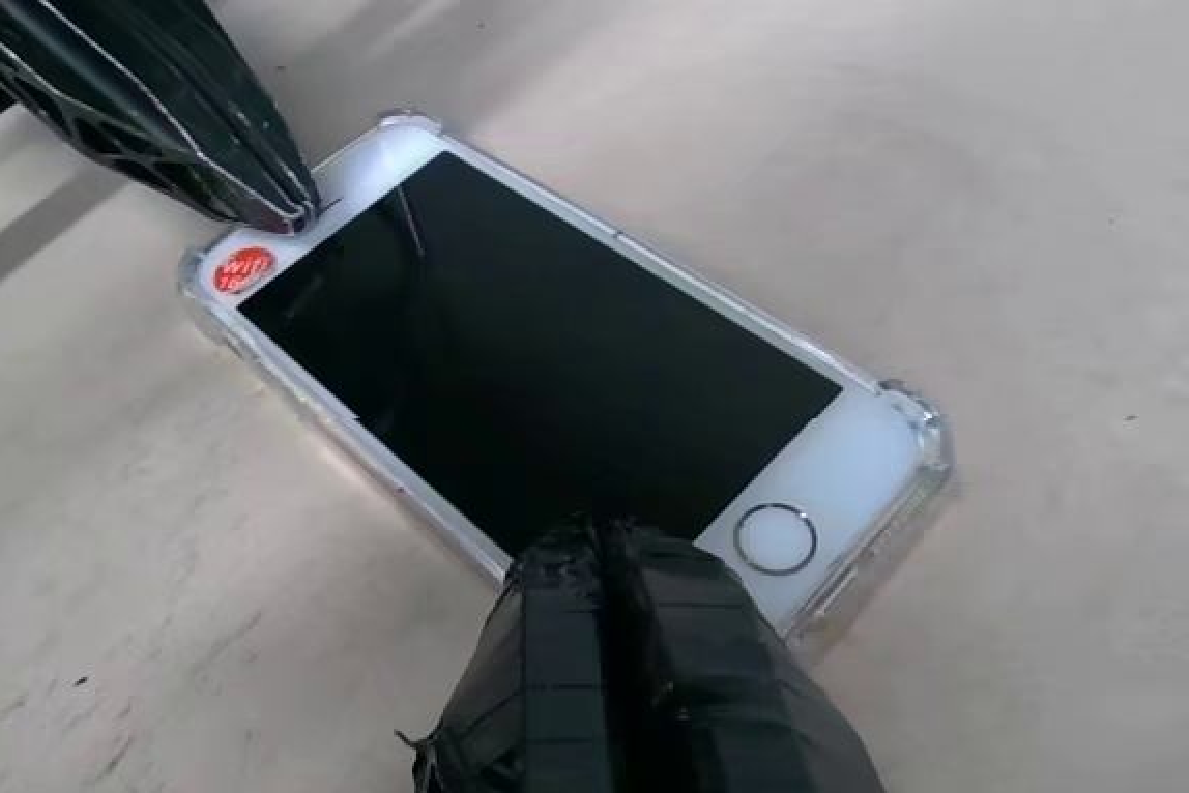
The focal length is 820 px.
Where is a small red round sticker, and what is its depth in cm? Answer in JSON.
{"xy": [251, 263], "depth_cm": 14.2}
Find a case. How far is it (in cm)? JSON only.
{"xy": [868, 560], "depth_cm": 10.3}
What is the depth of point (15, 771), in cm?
11.0
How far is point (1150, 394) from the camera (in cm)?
10.8
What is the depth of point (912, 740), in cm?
9.3
